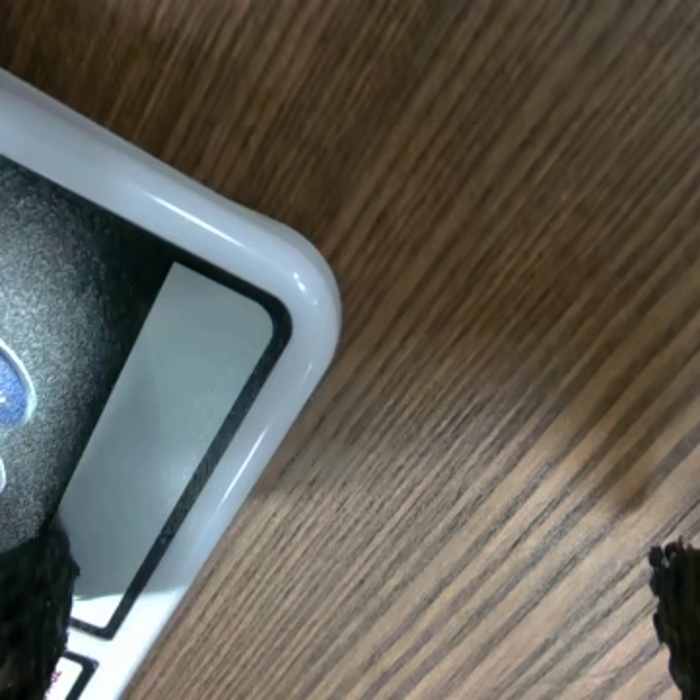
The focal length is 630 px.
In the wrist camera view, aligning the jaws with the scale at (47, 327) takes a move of 1.6 inches to the left and 1.6 inches up.
